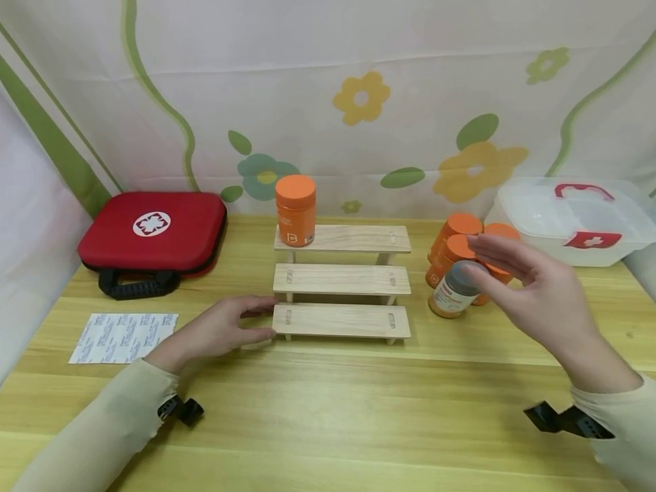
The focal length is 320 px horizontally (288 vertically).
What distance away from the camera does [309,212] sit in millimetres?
419

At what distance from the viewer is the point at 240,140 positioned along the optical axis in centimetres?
52.7

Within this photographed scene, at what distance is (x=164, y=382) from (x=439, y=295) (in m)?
0.402

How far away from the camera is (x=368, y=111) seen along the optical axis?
0.485m

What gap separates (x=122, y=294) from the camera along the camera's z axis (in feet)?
1.673

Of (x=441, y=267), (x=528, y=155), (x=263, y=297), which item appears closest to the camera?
(x=263, y=297)

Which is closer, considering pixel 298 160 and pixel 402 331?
pixel 402 331

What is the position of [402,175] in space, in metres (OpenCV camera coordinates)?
(0.133, -0.143, 0.597)

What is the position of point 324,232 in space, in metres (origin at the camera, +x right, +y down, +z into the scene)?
(-0.006, -0.022, 0.481)

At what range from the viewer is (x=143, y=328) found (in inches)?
19.08

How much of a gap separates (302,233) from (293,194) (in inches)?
2.95

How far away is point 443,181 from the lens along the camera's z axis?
619 mm

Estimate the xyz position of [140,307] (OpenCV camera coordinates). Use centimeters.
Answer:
(-32.0, 11.7, 51.1)

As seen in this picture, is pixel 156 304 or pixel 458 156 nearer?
pixel 156 304

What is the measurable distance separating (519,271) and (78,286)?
69.0 cm

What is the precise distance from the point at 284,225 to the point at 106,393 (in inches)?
11.82

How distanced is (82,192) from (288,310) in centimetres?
46.2

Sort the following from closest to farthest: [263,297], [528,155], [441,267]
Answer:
[263,297] < [441,267] < [528,155]

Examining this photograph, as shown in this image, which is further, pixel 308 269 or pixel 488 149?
pixel 488 149

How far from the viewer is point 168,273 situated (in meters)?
0.513

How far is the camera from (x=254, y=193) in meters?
0.635

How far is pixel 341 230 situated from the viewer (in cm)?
48.4

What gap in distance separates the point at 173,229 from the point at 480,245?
1.600ft
